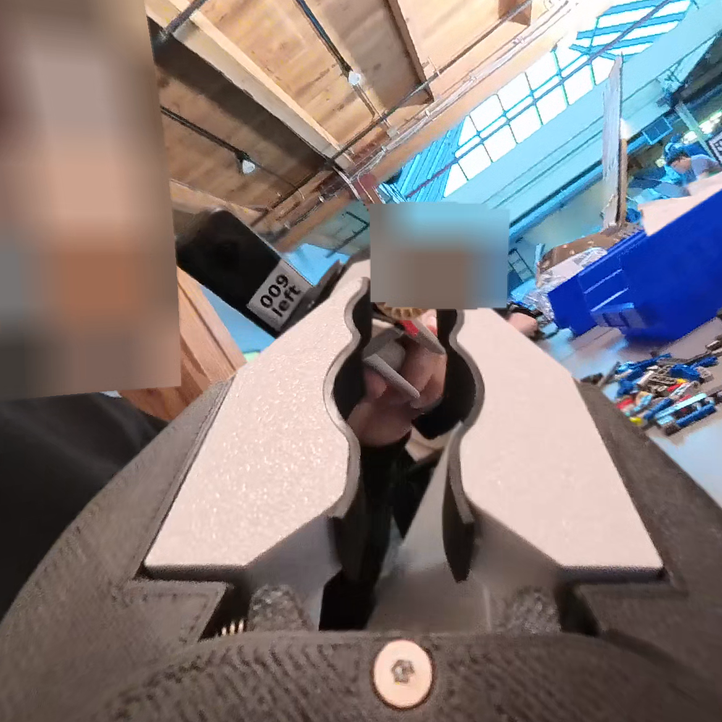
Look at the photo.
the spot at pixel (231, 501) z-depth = 0.074 m
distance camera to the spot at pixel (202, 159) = 4.350 m
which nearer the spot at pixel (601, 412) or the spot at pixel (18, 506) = the spot at pixel (601, 412)
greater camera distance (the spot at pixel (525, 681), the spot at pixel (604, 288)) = the spot at pixel (604, 288)
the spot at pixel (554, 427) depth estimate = 0.082 m
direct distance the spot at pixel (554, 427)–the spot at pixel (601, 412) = 0.010 m
